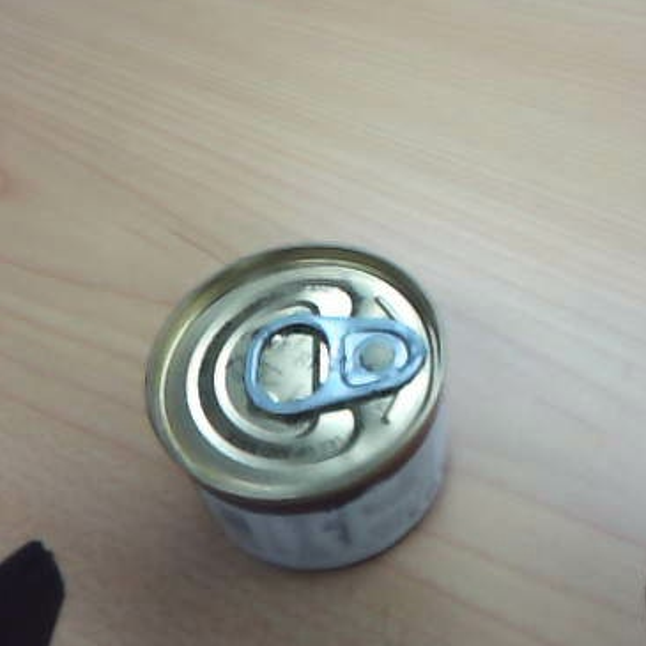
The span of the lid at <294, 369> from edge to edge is 5cm.
